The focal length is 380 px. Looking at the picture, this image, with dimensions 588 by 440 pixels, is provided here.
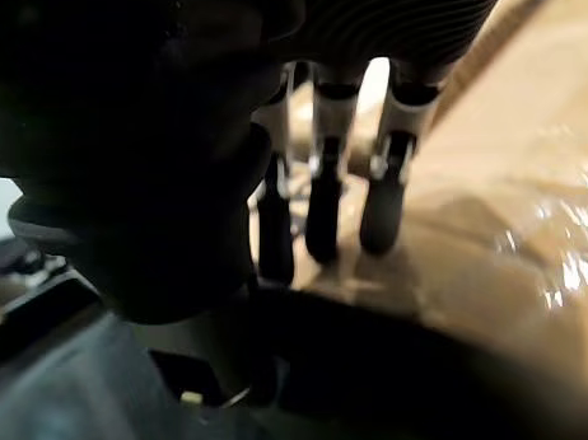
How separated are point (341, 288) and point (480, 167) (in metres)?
0.080

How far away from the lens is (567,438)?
0.079 m

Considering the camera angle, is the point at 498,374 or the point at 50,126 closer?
the point at 50,126

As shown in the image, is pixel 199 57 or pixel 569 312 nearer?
pixel 199 57

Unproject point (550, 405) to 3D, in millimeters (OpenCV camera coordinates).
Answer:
(56, 41, 84)

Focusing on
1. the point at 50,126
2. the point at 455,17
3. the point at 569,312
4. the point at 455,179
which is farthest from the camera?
the point at 455,179

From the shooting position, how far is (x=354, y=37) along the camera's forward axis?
0.280ft

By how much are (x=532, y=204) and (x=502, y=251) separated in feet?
0.069

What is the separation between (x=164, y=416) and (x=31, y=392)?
10.3cm

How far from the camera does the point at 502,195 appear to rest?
0.149 meters

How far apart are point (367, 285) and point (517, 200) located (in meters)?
0.062

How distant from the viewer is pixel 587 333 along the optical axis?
0.110 m

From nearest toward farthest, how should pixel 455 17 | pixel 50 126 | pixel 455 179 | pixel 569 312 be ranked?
pixel 50 126
pixel 455 17
pixel 569 312
pixel 455 179

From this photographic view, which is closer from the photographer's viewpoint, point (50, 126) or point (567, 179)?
point (50, 126)

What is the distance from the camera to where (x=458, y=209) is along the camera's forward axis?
156mm

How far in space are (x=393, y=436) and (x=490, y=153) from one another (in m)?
0.126

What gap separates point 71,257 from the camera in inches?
2.66

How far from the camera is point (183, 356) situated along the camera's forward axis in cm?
8.7

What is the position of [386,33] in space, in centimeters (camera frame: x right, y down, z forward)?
(2.0, -4.0, 8.5)

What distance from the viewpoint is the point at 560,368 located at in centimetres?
10.7

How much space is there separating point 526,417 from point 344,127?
9.5 centimetres

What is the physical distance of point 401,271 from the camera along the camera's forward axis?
0.146m

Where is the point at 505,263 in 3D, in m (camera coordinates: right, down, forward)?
(0.072, 0.015, 0.133)
